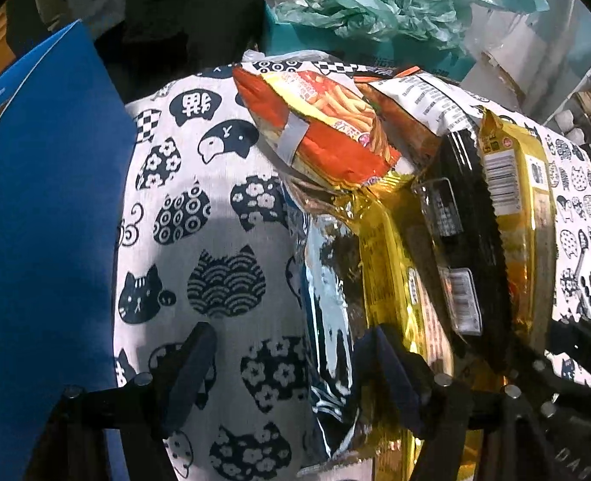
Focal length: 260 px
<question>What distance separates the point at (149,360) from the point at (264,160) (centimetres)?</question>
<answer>Somewhere around 13.1 centimetres.</answer>
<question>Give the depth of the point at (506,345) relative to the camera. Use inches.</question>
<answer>Roughly 2.8 inches from the viewpoint.</answer>
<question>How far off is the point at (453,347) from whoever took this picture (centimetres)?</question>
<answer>Maybe 10.7 centimetres.</answer>
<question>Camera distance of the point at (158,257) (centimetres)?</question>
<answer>Close to 13.4 centimetres.</answer>
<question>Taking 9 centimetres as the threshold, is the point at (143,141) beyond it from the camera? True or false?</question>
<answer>true</answer>
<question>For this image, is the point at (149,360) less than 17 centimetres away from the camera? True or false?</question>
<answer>true</answer>
